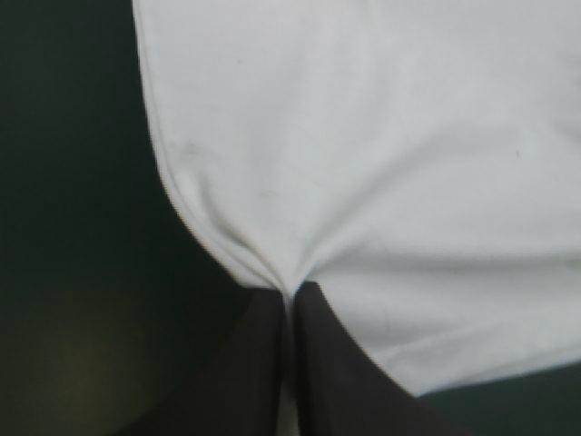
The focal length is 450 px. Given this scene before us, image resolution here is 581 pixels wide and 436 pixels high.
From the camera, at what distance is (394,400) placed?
67mm

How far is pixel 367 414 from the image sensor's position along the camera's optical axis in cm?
6.3

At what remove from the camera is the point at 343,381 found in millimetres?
73

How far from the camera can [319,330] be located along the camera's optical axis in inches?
3.55

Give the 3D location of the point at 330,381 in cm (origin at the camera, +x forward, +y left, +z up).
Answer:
(7.3, -0.7, -3.0)

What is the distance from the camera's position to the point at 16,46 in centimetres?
28.1

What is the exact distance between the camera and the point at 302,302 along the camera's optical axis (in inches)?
4.02

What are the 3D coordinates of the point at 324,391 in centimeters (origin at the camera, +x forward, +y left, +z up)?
(7.0, -0.6, -3.0)

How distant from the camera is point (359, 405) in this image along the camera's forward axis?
66 mm

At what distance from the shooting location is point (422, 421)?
0.061 meters

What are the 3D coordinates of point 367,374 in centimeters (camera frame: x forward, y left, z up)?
(7.5, -1.3, -3.0)

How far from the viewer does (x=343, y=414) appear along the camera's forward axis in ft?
0.206

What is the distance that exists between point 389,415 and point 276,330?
3.5cm

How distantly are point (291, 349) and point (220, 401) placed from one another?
0.047 m
